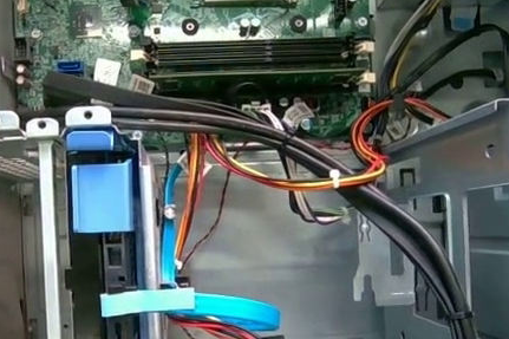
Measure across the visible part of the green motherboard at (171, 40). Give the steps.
True size ≈ 23.7 cm
Opposite edges: (15, 40), (369, 40)
Size in the image = 369 − 15 = 354 px
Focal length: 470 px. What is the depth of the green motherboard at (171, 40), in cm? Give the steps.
Distance from the camera = focal length × true size ÷ size in the image = 470 × 23.7 ÷ 354 = 31.5 cm
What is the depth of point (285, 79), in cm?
29.6
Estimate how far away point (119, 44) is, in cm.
31.9
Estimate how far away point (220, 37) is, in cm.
32.1
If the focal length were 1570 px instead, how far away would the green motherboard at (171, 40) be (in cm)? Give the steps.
Distance from the camera = focal length × true size ÷ size in the image = 1570 × 23.7 ÷ 354 = 105.1 cm
